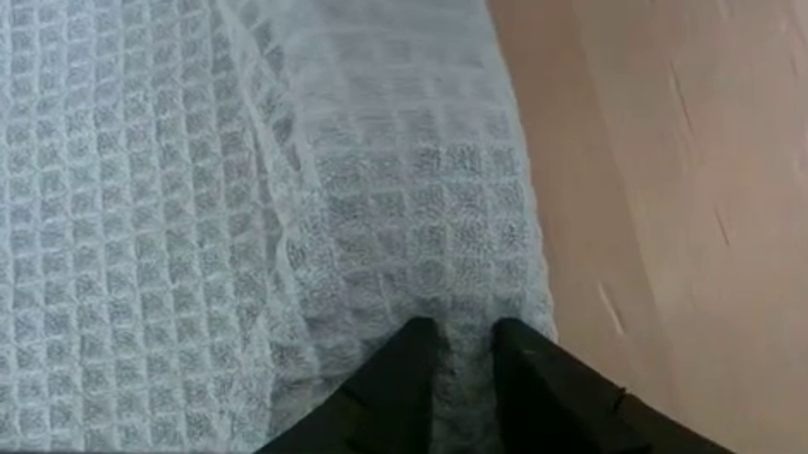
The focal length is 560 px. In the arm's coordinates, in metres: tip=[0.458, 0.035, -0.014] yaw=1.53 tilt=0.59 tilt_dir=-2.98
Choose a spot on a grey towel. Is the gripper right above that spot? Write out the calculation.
Grey towel: at (451, 310)
Where the gripper would land: (463, 350)
Error right in the image ~ -0.002 m
Error up in the image ~ 0.007 m
Image right, in the arm's axes = (cos(yaw), sin(yaw)) = (cos(1.53), sin(1.53)) = (0.041, 0.999)
Image up, in the arm's axes = (-sin(yaw), cos(yaw)) = (-0.999, 0.041)
Move = error right * image right + error up * image up = -0.002 * (0.041, 0.999) + 0.007 * (-0.999, 0.041) = (-0.007, -0.002) m
Target = tip + move = (0.458, 0.035) + (-0.007, -0.002) = (0.451, 0.033) m
Length of the move = sqrt((-0.007)**2 + (-0.002)**2) = 0.007 m
Lined up (within 0.02 m)? 0.007 < 0.02, so yes
